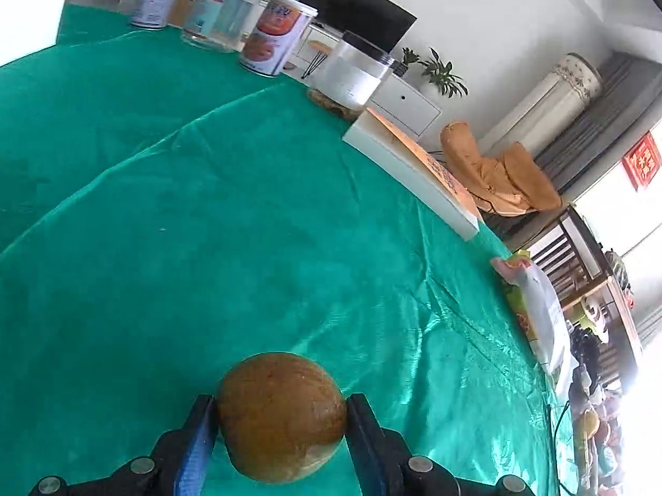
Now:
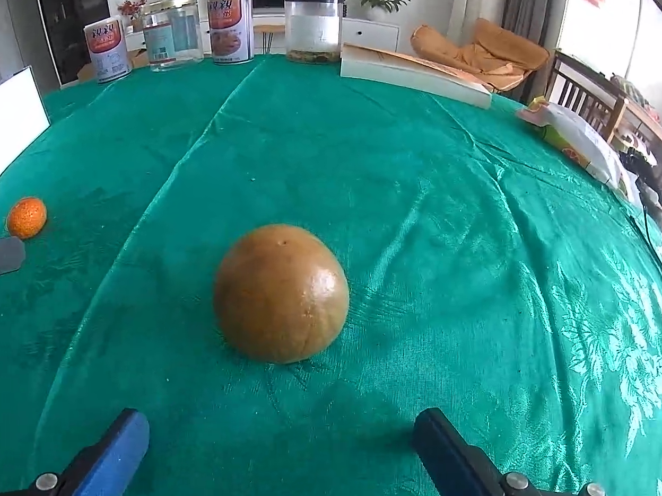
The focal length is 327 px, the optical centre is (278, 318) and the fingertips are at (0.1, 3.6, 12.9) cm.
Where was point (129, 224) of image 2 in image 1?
[25, 223]
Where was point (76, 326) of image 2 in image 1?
out of view
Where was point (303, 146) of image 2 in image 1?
[241, 210]
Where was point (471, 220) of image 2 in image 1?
[362, 375]
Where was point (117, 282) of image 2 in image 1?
out of view
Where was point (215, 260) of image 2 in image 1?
[70, 317]
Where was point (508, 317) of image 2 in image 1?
out of view
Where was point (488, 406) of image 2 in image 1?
out of view
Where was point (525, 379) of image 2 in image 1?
out of view
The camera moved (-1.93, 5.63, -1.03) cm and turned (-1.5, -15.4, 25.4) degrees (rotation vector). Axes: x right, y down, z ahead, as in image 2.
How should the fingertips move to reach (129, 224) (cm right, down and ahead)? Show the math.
Same point in image 1: (25, 223)
Lens distortion: too large to triangulate
Depth by eye ≈ 17.6 cm
Right of the camera ≈ -9.0 cm
Down from the camera ≈ -5.7 cm
From the fingertips = (right, down, depth) - fingertips = (-9.0, -5.7, 17.6) - (0.1, 3.6, 12.9) = (-9.1, -9.3, 4.7) cm
Between the fingers? no
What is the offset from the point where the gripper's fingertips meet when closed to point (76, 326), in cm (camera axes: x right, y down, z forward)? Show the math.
Same point in image 1: out of view, so can't triangulate
Depth by eye ≈ 13.9 cm
Right of the camera ≈ -10.0 cm
Down from the camera ≈ 0.4 cm
From the fingertips = (right, down, depth) - fingertips = (-10.0, 0.4, 13.9) - (0.1, 3.6, 12.9) = (-10.1, -3.2, 1.0) cm
Between the fingers? no
